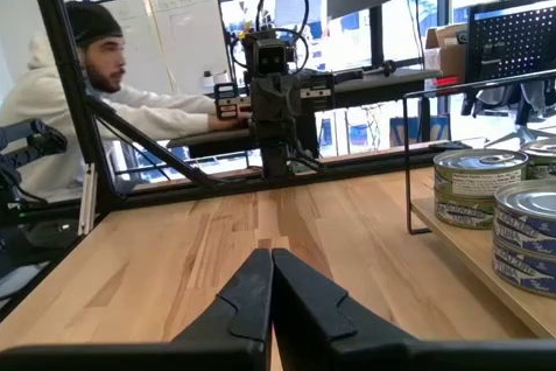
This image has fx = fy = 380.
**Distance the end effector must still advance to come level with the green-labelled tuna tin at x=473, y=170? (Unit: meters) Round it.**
0.27 meters

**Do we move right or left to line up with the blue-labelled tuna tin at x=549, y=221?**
Right

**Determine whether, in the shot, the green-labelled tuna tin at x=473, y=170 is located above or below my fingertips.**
Above

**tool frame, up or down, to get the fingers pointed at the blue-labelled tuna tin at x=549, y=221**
Down

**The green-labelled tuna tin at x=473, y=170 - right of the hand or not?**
Yes

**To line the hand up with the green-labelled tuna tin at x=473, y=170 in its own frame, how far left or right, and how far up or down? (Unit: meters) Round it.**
0.22 meters right, 0.05 meters down

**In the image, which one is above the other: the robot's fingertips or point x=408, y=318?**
The robot's fingertips

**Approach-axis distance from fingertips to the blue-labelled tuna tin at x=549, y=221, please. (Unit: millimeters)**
147 millimeters

